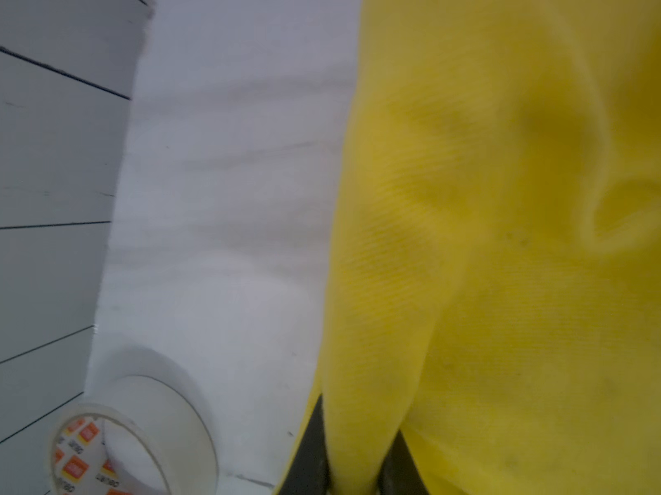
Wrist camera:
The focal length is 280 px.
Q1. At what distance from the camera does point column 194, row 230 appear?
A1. Roughly 13.7 cm

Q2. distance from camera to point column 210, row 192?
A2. Roughly 13.2 cm

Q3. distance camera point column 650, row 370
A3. Roughly 8.6 cm

